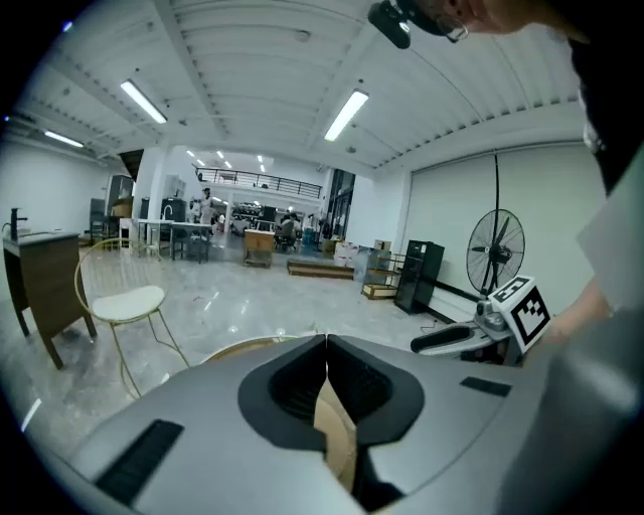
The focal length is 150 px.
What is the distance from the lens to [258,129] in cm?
244.9

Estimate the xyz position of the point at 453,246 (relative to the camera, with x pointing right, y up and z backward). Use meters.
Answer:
(2.049, 0.192, -1.991)

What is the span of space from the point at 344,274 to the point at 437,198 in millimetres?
2453

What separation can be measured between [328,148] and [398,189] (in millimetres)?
1848

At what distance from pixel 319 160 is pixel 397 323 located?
3.71m

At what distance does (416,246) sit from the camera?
2.03 m

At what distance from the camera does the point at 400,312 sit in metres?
2.07

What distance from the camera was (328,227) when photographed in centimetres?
702.8

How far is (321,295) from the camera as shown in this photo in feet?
7.49

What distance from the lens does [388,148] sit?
8.567 feet

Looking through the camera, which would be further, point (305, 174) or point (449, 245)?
point (305, 174)

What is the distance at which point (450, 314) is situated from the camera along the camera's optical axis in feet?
5.76

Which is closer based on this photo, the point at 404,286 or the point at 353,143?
the point at 404,286

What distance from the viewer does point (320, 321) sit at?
5.141 ft

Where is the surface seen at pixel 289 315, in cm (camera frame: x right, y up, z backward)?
(-37.7, -61.2, -157.0)

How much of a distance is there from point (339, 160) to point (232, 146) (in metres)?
2.58

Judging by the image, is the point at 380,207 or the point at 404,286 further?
the point at 380,207
